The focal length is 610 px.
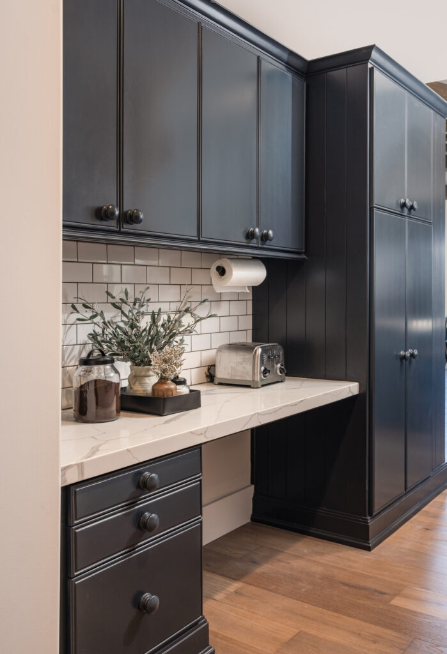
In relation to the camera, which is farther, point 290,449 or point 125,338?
point 290,449

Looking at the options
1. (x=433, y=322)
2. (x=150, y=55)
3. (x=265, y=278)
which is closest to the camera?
(x=150, y=55)

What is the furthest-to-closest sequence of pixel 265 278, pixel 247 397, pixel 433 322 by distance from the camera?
pixel 433 322, pixel 265 278, pixel 247 397

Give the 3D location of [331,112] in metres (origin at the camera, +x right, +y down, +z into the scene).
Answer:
(0.55, -1.10, 3.12)

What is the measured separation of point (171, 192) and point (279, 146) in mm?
886

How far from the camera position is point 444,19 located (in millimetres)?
3254

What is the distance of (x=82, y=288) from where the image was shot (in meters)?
2.39

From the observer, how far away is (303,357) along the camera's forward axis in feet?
10.7

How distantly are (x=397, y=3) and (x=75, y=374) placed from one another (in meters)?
2.45

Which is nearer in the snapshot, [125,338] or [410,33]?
[125,338]

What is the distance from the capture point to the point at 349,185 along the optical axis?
307 cm

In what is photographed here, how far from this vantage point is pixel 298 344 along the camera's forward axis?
129 inches

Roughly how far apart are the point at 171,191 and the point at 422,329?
2.03 meters

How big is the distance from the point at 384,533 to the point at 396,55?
2.76 meters

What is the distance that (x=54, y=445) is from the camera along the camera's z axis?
1455 millimetres

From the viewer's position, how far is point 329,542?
315cm

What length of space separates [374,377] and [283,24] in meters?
1.87

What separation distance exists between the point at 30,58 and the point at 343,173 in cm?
202

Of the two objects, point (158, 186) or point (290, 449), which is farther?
point (290, 449)

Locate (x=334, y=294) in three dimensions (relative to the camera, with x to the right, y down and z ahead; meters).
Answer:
(0.57, -0.17, 3.14)

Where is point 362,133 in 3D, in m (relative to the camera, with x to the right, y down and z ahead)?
(0.69, -0.95, 3.02)

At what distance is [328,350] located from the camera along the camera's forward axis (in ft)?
10.4

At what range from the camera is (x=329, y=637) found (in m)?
2.27
